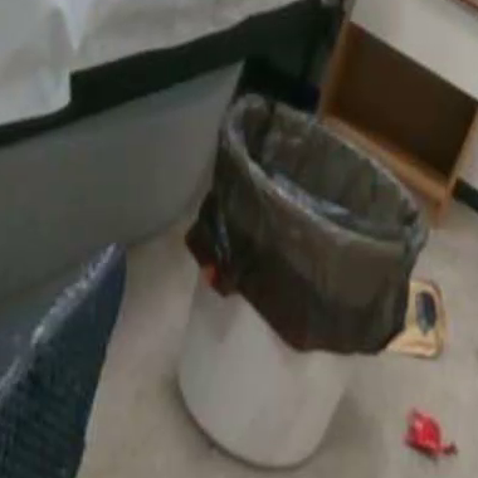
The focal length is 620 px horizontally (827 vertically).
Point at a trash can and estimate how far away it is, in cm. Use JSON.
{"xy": [307, 238], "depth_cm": 59.4}
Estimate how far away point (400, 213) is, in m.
0.758
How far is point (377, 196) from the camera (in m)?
0.788
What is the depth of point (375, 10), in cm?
149.6
